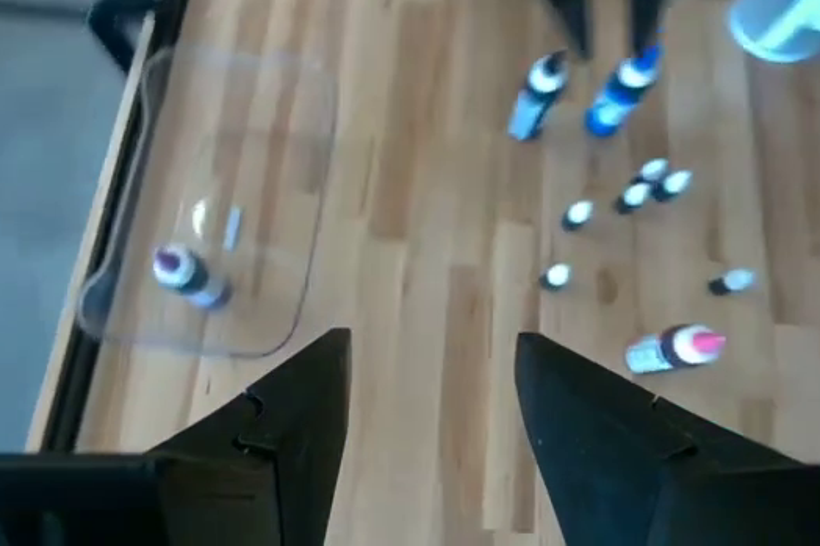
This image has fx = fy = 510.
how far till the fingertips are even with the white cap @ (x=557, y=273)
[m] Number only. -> 0.33
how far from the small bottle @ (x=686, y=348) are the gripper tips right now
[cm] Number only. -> 34
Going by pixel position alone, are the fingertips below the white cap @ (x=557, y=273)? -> yes
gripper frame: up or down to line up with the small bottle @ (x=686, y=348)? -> down
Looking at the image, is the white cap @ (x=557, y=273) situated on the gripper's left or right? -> right
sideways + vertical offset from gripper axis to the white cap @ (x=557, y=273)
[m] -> 0.13 right and 0.10 down
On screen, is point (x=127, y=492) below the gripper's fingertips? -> yes
